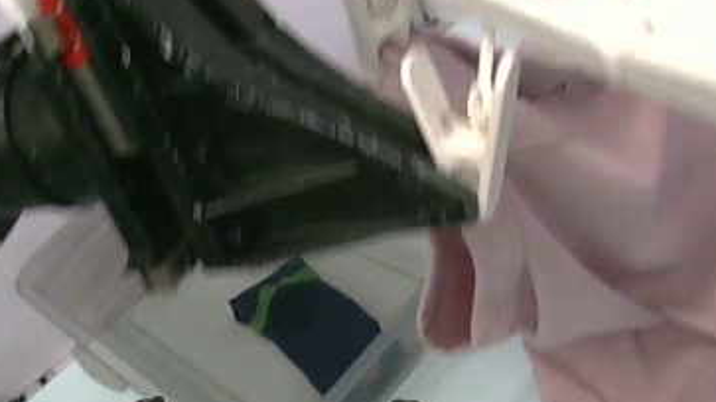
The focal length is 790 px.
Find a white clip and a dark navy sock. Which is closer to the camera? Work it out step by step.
White clip: at (466, 142), depth: about 22.8 cm
Dark navy sock: at (318, 328), depth: about 63.1 cm
Comparison: 22.8 < 63.1
Closer: white clip
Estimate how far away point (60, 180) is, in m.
0.257
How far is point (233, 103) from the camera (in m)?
0.228
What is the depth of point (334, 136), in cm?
22.9
